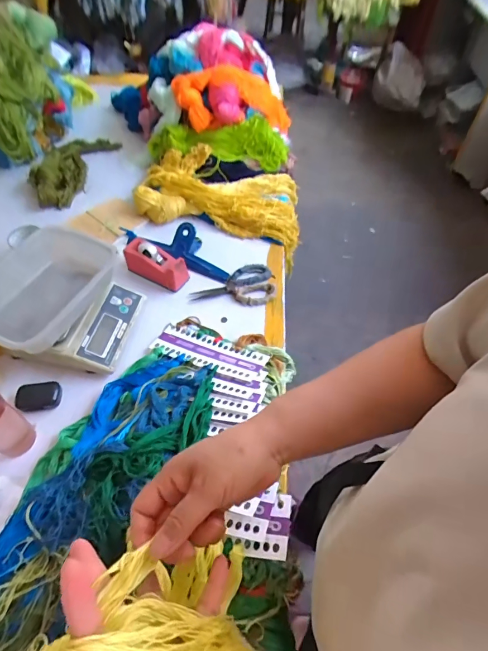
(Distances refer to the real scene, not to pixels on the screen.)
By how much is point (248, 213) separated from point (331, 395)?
0.775m

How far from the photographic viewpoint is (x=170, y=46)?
45.98 inches

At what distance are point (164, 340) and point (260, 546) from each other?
440 millimetres

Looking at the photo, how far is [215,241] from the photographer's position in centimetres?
105.7

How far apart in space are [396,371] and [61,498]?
20.41 inches

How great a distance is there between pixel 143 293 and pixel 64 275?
19.3 centimetres

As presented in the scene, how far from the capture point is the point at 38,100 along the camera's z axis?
1177mm

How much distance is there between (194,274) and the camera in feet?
3.074

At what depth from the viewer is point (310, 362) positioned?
5.266ft

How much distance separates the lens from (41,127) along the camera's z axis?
4.121 feet

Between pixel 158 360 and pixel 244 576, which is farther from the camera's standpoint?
pixel 158 360

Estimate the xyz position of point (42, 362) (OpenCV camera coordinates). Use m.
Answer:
(-0.404, 0.073, 0.760)

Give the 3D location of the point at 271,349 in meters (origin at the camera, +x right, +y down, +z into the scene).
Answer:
(0.057, 0.049, 0.778)

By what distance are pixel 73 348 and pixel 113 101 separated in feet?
3.805

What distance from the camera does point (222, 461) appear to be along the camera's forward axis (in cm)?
30.5

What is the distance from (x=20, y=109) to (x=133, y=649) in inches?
54.12

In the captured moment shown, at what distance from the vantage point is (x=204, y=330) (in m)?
0.825

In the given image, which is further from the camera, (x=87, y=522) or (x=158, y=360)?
(x=158, y=360)

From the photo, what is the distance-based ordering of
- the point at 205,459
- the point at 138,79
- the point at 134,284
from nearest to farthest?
the point at 205,459 < the point at 134,284 < the point at 138,79

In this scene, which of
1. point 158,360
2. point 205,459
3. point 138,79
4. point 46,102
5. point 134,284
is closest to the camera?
point 205,459

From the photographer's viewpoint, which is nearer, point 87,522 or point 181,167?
point 87,522

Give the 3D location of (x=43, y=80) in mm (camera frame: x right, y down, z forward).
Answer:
(-608, -745, 1151)

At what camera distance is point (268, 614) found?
0.507m
